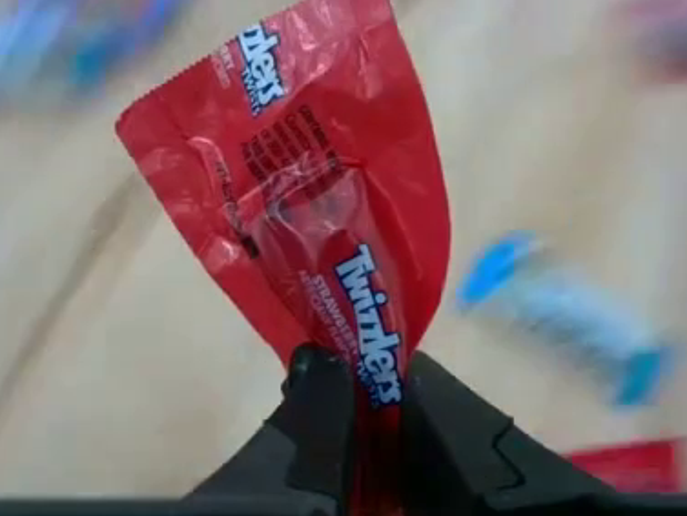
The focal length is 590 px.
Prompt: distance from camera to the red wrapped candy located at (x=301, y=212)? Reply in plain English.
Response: The estimated depth of the red wrapped candy located at (x=301, y=212) from the camera is 9.2 centimetres.

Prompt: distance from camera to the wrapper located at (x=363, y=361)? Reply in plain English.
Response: The estimated depth of the wrapper located at (x=363, y=361) from the camera is 9.3 centimetres.

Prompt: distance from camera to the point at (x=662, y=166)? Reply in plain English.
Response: The estimated depth of the point at (x=662, y=166) from the camera is 32.1 centimetres.

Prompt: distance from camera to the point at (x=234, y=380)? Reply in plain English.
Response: The estimated depth of the point at (x=234, y=380) from the camera is 22.1 centimetres.

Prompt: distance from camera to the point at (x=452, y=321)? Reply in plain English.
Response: The estimated depth of the point at (x=452, y=321) from the camera is 25.4 centimetres.

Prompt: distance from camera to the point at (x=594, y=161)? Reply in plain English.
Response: The estimated depth of the point at (x=594, y=161) from the camera is 31.0 centimetres.

